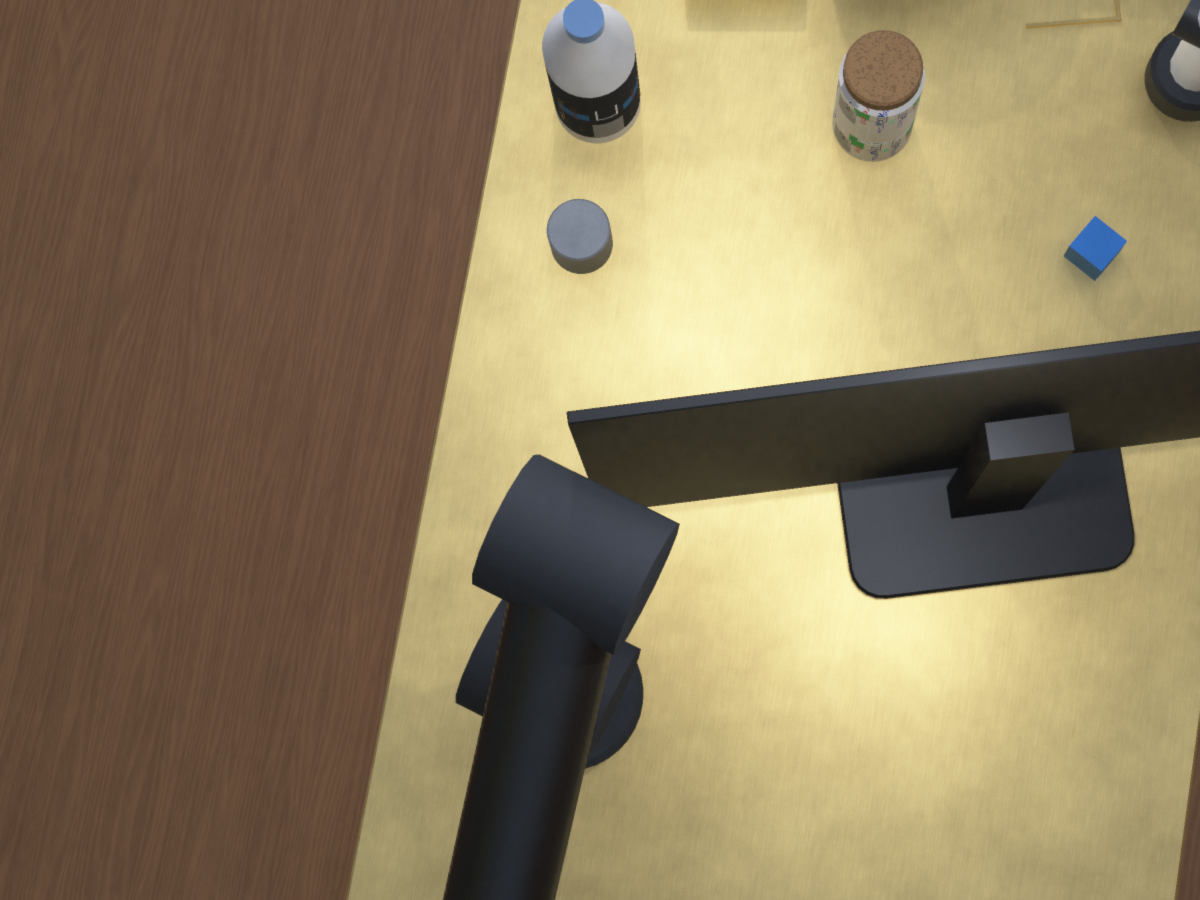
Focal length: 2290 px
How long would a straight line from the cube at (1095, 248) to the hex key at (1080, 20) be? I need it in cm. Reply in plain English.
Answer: It's about 20 centimetres.
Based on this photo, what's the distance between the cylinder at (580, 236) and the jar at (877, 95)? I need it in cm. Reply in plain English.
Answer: About 26 centimetres apart.
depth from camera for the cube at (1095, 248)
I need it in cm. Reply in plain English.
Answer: Its depth is about 177 centimetres.
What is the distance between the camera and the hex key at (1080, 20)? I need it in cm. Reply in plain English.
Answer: I'd say 183 centimetres.
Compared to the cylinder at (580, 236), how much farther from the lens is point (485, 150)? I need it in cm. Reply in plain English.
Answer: I'd say 99 centimetres.
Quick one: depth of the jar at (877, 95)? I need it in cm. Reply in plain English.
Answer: About 169 centimetres.
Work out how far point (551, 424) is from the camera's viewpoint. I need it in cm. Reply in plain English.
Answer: About 180 centimetres from the camera.
